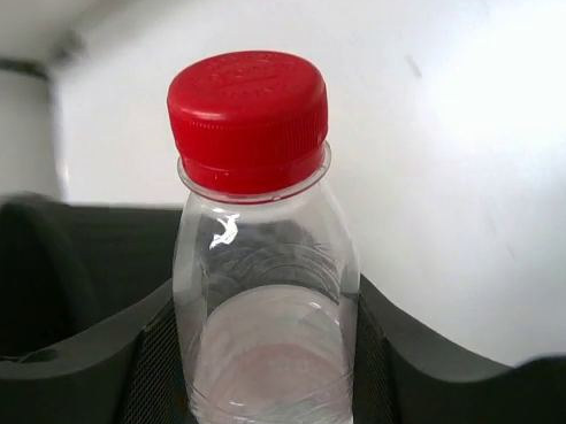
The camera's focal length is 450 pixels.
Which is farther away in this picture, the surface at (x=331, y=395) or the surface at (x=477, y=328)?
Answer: Looks like the surface at (x=477, y=328).
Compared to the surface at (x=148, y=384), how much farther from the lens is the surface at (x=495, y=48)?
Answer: The surface at (x=495, y=48) is farther by 0.285 m.
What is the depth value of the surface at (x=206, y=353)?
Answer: 0.118 m, roughly.
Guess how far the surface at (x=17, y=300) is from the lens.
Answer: The camera is 0.416 m from the surface at (x=17, y=300).
